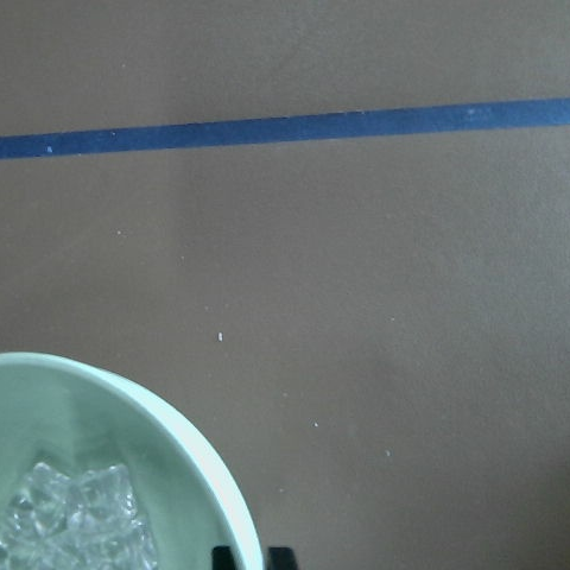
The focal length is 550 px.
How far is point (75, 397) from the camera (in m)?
0.197
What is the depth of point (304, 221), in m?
0.207
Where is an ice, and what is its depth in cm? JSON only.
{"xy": [74, 523], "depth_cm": 19.6}
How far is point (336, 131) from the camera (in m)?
0.209
